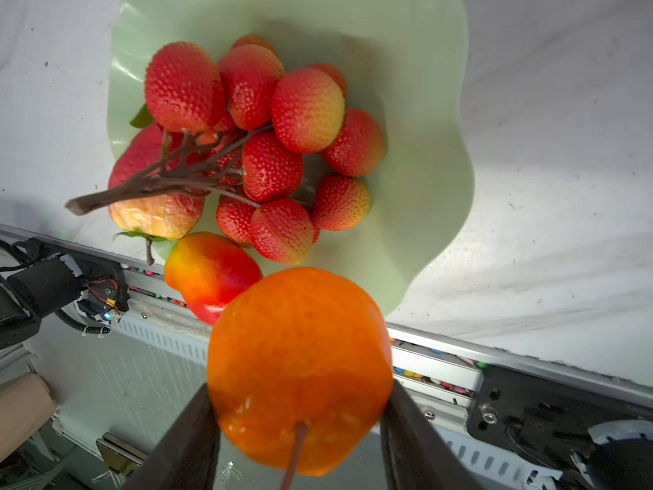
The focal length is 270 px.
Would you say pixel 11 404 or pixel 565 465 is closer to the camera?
pixel 565 465

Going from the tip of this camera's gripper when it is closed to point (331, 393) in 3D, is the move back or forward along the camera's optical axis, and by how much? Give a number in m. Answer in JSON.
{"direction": "back", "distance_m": 0.022}

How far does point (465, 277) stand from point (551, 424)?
0.392ft

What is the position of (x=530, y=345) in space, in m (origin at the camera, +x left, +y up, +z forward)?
(-0.146, -0.068, 0.219)

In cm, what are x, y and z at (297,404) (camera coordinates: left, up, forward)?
(0.8, -3.8, 7.1)

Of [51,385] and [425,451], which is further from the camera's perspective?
[51,385]

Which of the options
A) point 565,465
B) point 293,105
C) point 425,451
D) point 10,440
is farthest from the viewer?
point 10,440

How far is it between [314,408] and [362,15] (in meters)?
0.16

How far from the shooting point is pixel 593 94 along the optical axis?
157 mm

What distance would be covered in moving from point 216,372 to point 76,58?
1.083ft

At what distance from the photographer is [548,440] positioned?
0.23m

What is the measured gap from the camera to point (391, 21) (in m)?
0.13

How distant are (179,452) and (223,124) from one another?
15.2 cm

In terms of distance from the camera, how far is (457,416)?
24.8cm

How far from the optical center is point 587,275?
0.19 m

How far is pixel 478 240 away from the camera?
0.657 ft

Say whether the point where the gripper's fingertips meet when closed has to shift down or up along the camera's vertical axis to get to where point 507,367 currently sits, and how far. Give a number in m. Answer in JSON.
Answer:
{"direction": "down", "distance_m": 0.041}

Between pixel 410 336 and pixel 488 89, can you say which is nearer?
pixel 488 89

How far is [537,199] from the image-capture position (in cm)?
18.2

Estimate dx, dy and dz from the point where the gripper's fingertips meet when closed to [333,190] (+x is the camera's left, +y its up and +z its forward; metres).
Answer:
(-0.015, 0.081, 0.082)

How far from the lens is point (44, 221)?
0.35 metres

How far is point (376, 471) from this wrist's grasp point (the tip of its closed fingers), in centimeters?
30.7

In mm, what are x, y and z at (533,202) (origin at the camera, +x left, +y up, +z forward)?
(-126, 25, 183)

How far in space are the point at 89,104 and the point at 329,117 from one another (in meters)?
0.28

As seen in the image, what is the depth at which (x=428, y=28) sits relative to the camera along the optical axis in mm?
123

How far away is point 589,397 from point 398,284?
0.577 feet

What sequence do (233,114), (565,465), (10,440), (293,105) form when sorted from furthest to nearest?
(10,440) > (565,465) > (233,114) > (293,105)
